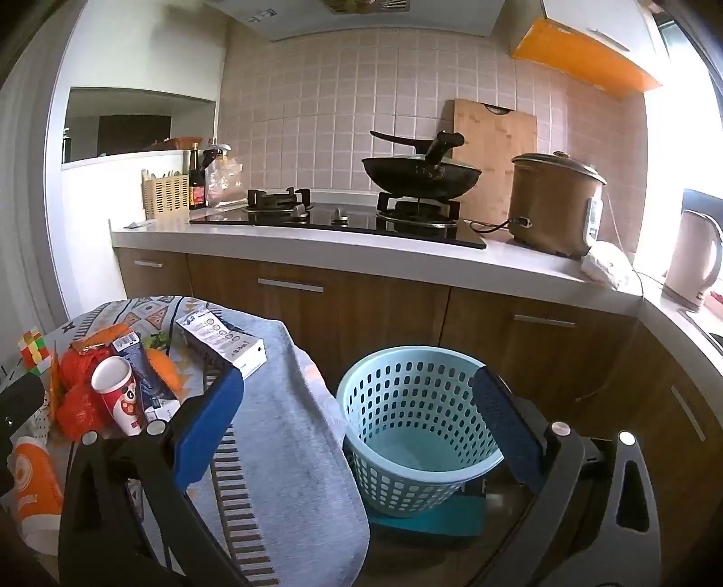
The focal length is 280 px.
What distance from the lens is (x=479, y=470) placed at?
254 millimetres

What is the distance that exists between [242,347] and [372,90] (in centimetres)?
98.3

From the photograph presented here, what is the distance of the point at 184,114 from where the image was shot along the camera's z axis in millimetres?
957

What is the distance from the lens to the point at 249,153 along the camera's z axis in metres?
1.019

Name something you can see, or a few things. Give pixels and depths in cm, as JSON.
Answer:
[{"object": "floor before wooden cabinets", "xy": [361, 311], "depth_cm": 52.9}, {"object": "pale blue perforated basket", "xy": [416, 424], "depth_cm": 53.5}]

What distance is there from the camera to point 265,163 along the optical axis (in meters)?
1.025

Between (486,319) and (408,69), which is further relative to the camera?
(408,69)

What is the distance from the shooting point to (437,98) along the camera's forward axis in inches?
31.17

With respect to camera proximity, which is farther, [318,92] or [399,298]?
[318,92]

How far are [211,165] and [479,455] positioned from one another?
48.57 inches

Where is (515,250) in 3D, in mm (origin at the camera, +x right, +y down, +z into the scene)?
(328, -92, 524)

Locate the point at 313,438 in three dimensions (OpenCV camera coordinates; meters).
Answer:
(-0.048, 0.143, 0.248)

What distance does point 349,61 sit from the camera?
787mm

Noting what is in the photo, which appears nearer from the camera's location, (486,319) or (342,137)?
(486,319)

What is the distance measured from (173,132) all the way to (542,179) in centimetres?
158.6

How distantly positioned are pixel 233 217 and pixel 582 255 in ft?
2.923

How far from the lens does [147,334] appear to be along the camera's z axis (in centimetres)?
33.8

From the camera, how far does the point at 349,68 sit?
31.54 inches
